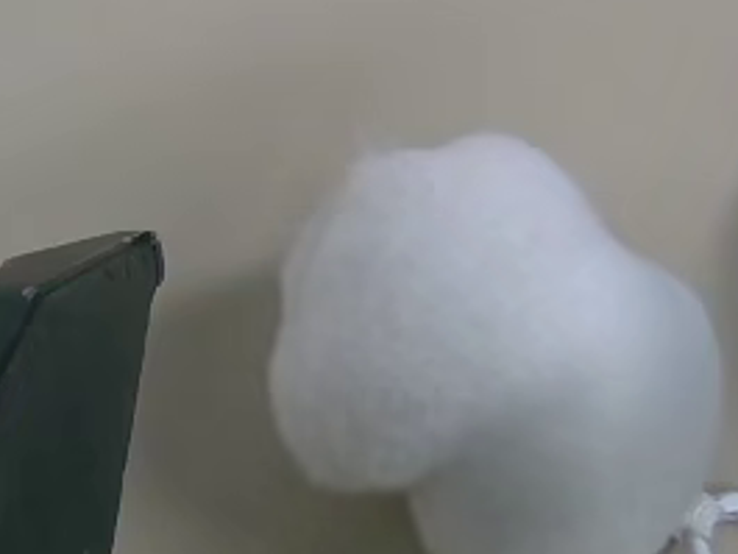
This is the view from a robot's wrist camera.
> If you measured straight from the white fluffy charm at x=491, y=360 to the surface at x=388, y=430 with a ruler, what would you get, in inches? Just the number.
0.6
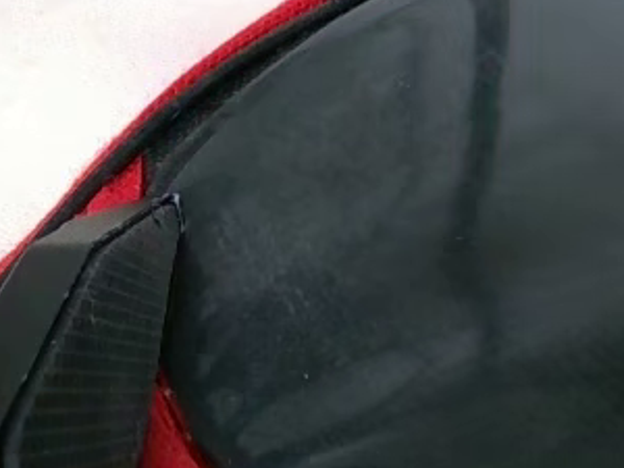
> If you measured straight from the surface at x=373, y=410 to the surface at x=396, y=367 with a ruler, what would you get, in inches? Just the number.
0.2
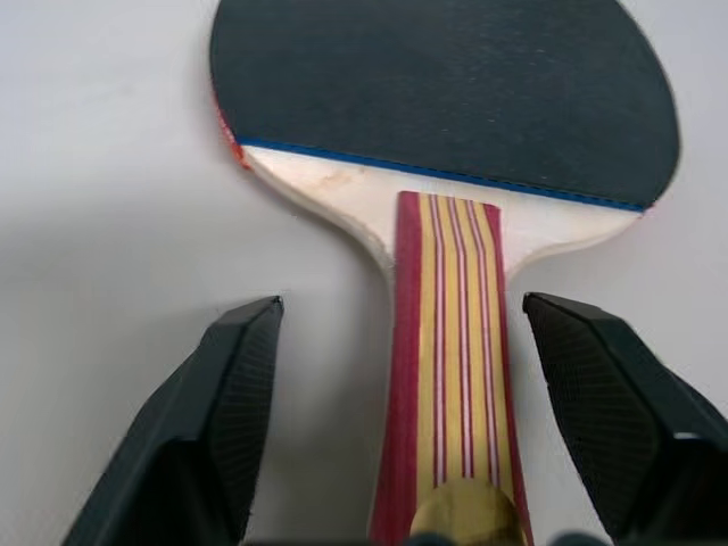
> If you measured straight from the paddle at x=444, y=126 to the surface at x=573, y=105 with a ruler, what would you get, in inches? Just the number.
1.8
